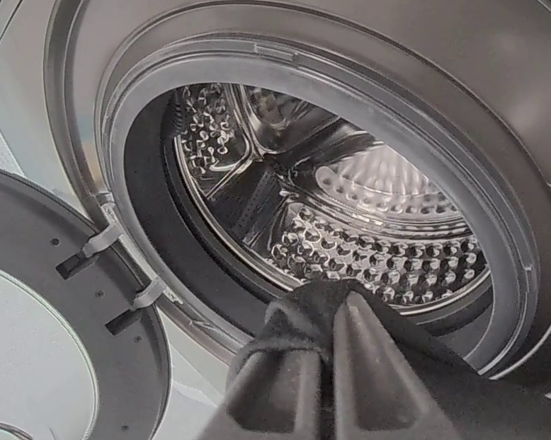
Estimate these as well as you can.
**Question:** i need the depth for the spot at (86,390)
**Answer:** Roughly 0.399 m from the viewpoint.

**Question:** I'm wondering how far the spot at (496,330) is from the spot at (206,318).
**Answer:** 0.289 m

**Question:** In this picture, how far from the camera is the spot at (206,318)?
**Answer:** Its depth is about 0.407 m.

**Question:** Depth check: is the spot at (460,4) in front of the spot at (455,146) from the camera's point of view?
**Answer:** Yes

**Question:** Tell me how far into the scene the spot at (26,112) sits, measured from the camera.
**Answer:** About 0.323 m from the camera.

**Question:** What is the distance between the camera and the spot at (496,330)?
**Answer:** I'd say 0.201 m.

